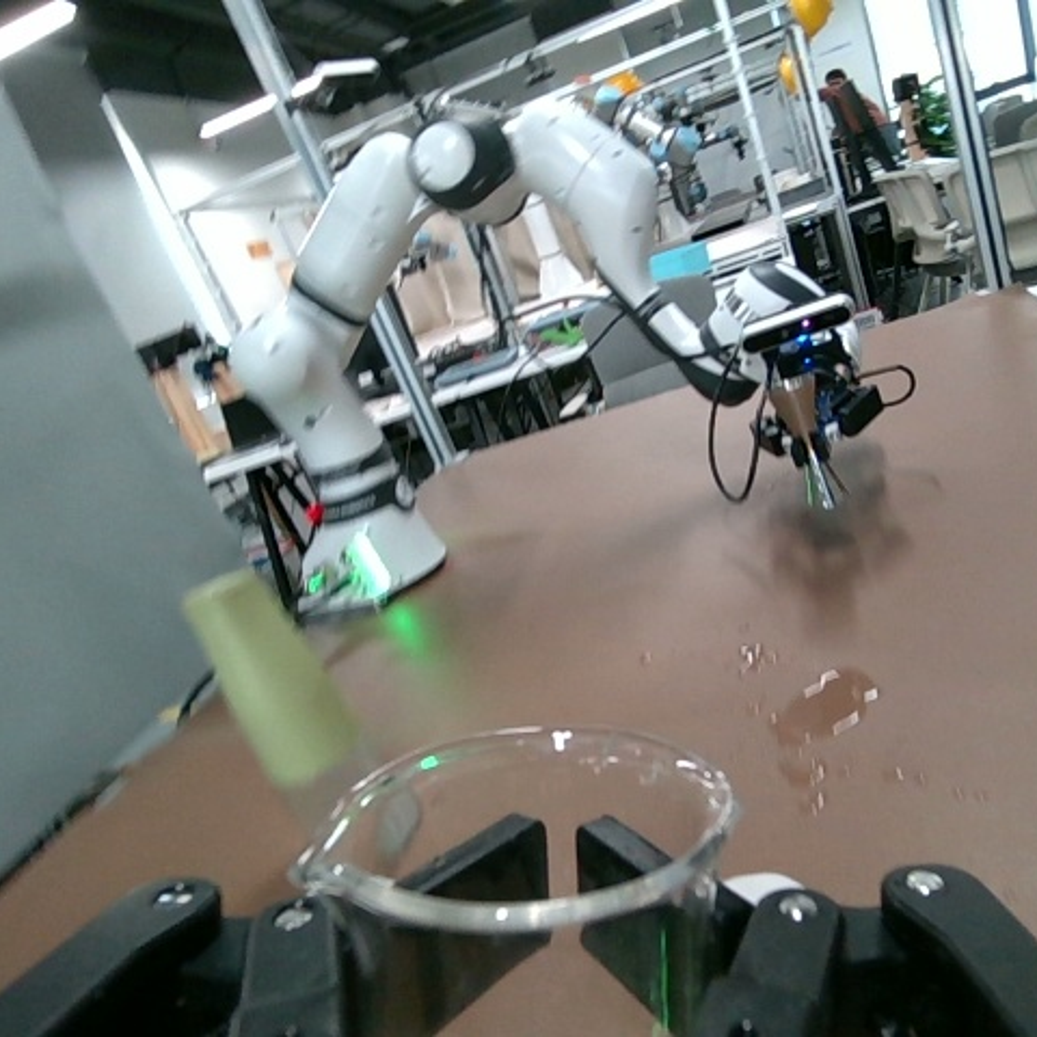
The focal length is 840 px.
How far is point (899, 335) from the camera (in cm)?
147.7
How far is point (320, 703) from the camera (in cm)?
60.7
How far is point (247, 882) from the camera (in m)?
0.654
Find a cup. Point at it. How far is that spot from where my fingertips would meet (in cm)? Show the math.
Where the fingertips would meet: at (567, 826), depth ≈ 16.4 cm
Cup: at (519, 880), depth ≈ 13.5 cm
Forward = object depth - fingertip depth = 13.5 - 16.4 = -2.9 cm
Right of the fingertips ≈ -0.6 cm
Down from the fingertips ≈ -0.2 cm
Straight-line distance = √(forward² + right² + down²) = √((-2.9)² + (-0.6)² + (-0.2)²) = 3.0 cm
